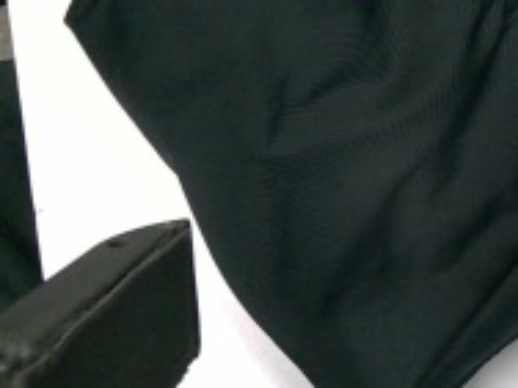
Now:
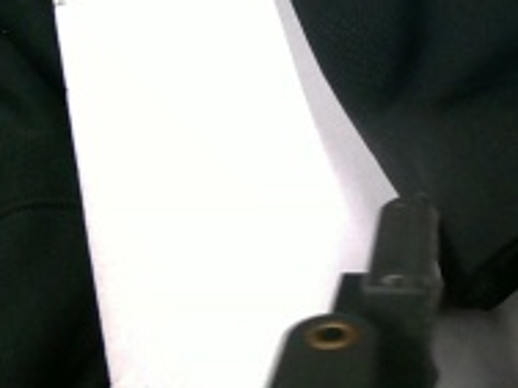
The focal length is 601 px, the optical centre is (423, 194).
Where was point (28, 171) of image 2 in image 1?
hidden
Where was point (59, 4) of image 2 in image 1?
[35, 208]
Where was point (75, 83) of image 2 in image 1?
[48, 271]
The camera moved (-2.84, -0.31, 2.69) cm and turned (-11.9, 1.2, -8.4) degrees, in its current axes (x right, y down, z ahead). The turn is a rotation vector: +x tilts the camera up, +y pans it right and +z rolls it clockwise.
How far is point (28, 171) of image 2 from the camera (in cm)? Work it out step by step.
In image 1: hidden, so can't triangulate
Estimated depth ≈ 19.0 cm
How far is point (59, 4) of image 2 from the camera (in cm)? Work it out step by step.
In image 1: (35, 208)
Lens distortion: small
Without the rotation = (35, 208) rotated by (11.9, -1.2, 8.4) degrees = (18, 21)
Disparity in x = 18 - 59 = -41 px
Pixels from centre = 18 - 423 = -405 px
Depth = (focal length * move right - pixels from centre * move ahead) / disparity = (601 * (-2.84) - (-405) * 2.69) / (-41) = (-1706.84 - (-1089.45)) / (-41) = -617.39 / (-41) = 15.1 cm
